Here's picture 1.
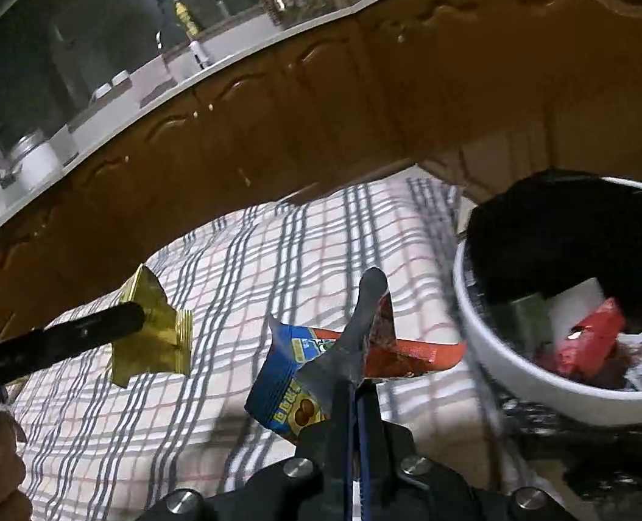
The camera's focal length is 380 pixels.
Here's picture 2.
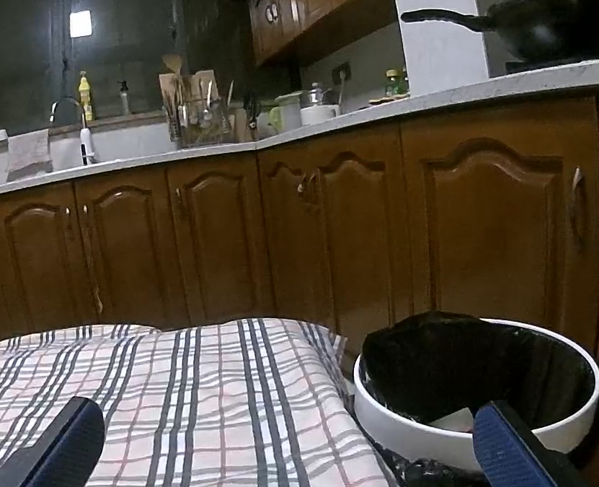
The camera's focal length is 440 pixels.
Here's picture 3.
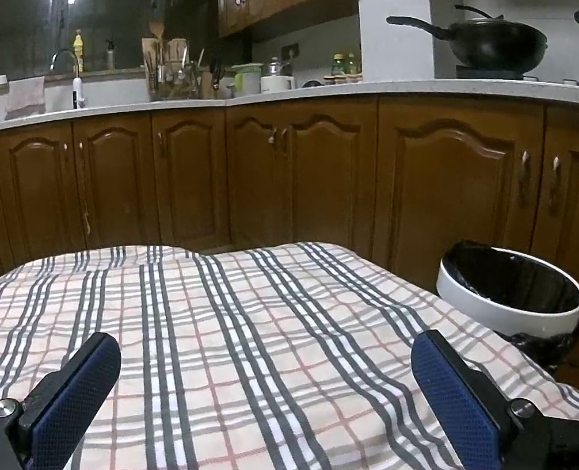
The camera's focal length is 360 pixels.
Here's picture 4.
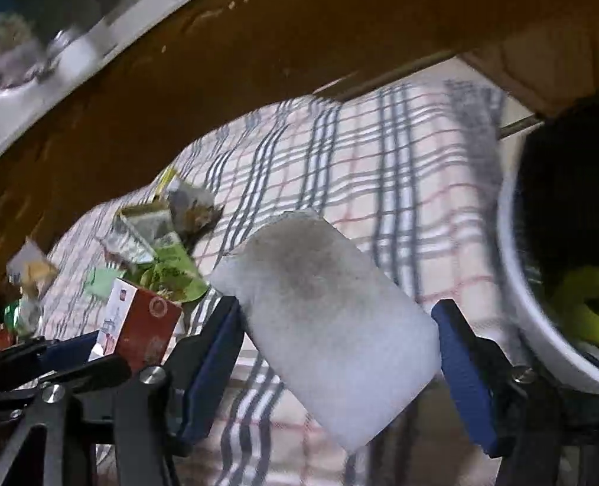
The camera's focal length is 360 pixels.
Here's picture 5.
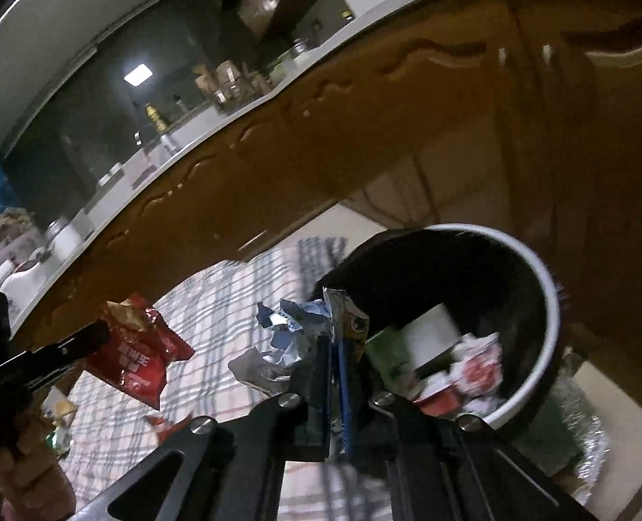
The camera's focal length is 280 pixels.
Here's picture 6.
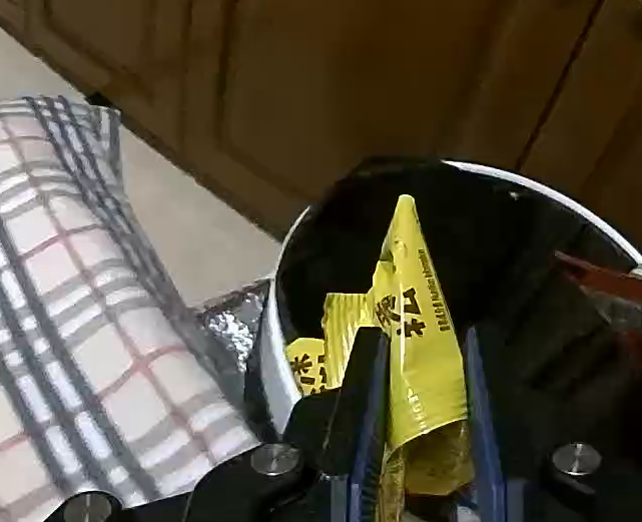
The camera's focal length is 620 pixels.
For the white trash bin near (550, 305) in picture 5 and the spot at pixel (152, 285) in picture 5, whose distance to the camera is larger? Depth comparison of the white trash bin near (550, 305) in picture 5 and the spot at pixel (152, 285) in picture 5: the farther is the spot at pixel (152, 285) in picture 5.
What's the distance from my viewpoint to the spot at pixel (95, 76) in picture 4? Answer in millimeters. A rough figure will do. The z-distance from the camera to the spot at pixel (95, 76) in picture 4 is 1318 mm.
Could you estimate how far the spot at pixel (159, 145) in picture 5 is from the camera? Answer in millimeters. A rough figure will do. Judging by eye, the spot at pixel (159, 145) in picture 5 is 1614 mm from the camera.
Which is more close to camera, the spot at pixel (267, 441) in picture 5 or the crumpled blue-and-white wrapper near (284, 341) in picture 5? Of the two, the spot at pixel (267, 441) in picture 5 and the crumpled blue-and-white wrapper near (284, 341) in picture 5, the one nearest the camera is the spot at pixel (267, 441) in picture 5.
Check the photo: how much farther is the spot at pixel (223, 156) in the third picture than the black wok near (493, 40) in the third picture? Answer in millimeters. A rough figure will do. Along the optical axis, the spot at pixel (223, 156) in the third picture is offset behind the black wok near (493, 40) in the third picture by 903 mm.
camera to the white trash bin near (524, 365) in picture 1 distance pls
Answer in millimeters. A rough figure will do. In camera coordinates, the white trash bin near (524, 365) in picture 1 has a depth of 147 mm.
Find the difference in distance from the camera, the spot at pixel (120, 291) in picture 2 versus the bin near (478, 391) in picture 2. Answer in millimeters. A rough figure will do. The spot at pixel (120, 291) in picture 2 is farther from the camera than the bin near (478, 391) in picture 2 by 1148 mm.
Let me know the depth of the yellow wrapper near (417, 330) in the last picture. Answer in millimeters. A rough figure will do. Relative to the camera, the yellow wrapper near (417, 330) in the last picture sits at a depth of 121 mm.
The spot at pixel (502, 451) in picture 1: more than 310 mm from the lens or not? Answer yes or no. no
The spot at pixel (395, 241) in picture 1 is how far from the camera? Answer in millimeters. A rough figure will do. The z-distance from the camera to the spot at pixel (395, 241) in picture 1 is 318 mm.
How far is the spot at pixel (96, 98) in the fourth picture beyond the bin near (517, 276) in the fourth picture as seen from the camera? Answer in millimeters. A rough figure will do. The front-to-back separation from the bin near (517, 276) in the fourth picture back to the spot at pixel (96, 98) in the fourth picture is 1154 mm.
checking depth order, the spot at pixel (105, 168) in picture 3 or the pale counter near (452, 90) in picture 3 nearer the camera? Of the spot at pixel (105, 168) in picture 3 and the pale counter near (452, 90) in picture 3, the shallower in depth is the pale counter near (452, 90) in picture 3.
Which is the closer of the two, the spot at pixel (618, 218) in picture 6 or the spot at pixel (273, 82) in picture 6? Between the spot at pixel (618, 218) in picture 6 and the spot at pixel (273, 82) in picture 6, the lens is nearest to the spot at pixel (618, 218) in picture 6.
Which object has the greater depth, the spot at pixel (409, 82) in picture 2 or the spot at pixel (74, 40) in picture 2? Between the spot at pixel (409, 82) in picture 2 and the spot at pixel (74, 40) in picture 2, the more distant from the lens is the spot at pixel (74, 40) in picture 2.
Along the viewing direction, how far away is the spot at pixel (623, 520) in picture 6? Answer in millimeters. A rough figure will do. Seen from the camera, the spot at pixel (623, 520) in picture 6 lies at a depth of 61 mm.
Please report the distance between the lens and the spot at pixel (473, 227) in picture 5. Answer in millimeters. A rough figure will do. The distance from the camera to the spot at pixel (473, 227) in picture 5 is 232 mm.
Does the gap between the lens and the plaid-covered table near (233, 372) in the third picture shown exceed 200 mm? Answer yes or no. yes
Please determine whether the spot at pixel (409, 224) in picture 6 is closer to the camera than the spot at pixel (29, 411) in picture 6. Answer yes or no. yes
